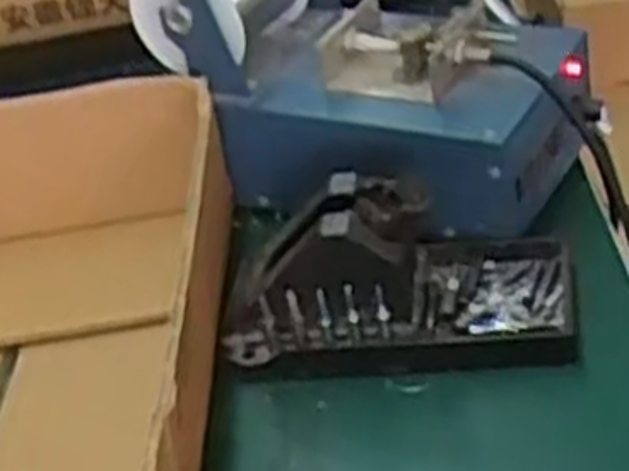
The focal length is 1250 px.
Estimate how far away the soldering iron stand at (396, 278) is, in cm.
56.5
